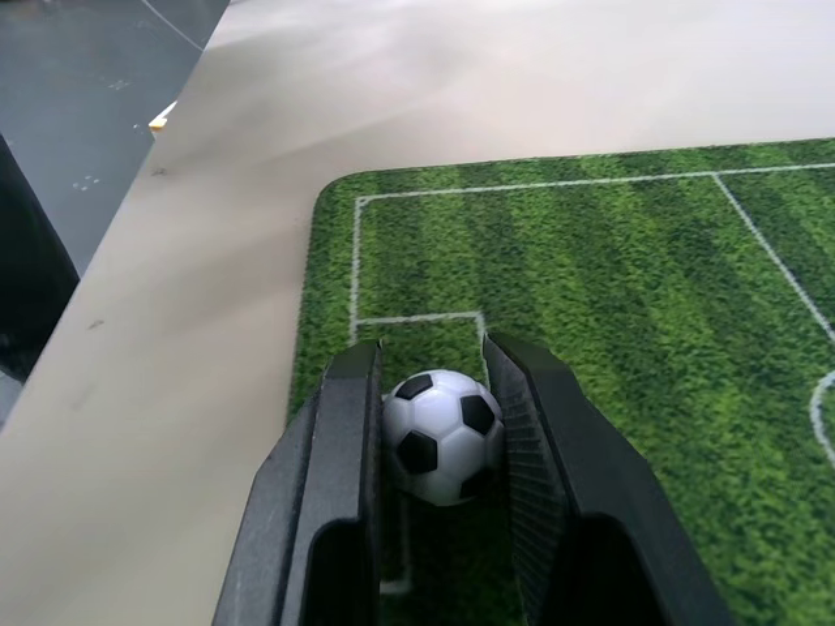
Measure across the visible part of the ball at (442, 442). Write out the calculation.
Real size ≈ 2.1 cm
Opposite edges: (442, 371), (442, 505)
Size in pixels = 505 − 371 = 134 px
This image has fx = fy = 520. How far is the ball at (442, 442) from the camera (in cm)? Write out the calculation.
Distance from the camera = focal length × real size / size in pixels = 520 × 2.1 / 134 = 8.1 cm
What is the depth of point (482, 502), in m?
0.091
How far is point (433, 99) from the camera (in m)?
0.197
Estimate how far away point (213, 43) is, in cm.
25.0
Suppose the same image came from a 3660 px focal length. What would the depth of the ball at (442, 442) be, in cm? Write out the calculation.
Distance from the camera = focal length × real size / size in pixels = 3660 × 2.1 / 134 = 57.4 cm
